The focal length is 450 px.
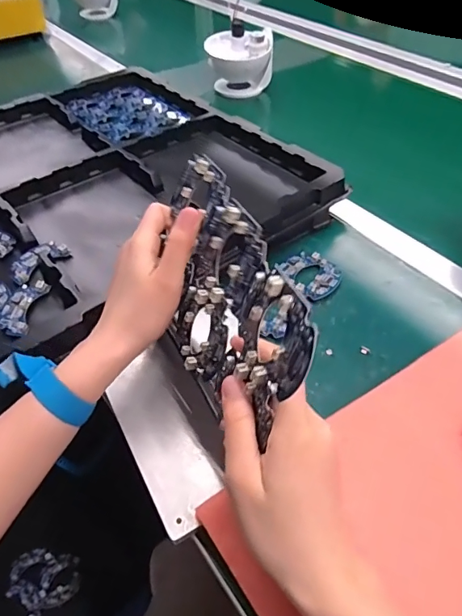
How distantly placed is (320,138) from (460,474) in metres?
0.912

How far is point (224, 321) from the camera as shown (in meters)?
0.303

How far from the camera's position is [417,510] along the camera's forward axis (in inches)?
12.17

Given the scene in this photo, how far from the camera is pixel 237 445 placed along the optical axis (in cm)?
25.5

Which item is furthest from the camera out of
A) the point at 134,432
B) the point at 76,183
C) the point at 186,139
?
the point at 186,139

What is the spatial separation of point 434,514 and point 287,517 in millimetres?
132

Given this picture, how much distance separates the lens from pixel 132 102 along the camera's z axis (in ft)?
2.445

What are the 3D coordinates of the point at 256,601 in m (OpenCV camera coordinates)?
(0.016, 0.185, 0.285)

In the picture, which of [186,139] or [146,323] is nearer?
[146,323]

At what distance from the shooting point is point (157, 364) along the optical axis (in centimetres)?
41.2

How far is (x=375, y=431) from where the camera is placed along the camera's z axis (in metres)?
0.348

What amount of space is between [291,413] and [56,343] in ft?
0.763

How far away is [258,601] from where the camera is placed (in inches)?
11.22

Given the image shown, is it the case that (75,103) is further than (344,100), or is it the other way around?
(344,100)

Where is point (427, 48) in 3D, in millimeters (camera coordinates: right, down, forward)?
(660, -871, 1512)

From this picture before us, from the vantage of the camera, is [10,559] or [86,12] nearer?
[10,559]

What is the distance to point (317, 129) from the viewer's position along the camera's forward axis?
1065 millimetres

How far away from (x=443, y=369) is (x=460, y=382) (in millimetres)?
17

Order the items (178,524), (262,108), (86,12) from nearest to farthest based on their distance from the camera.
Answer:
(178,524) → (262,108) → (86,12)

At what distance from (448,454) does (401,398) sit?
0.055 m

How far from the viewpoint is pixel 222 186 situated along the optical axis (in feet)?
1.038

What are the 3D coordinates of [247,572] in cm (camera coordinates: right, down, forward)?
(1.1, 17.3, 29.4)
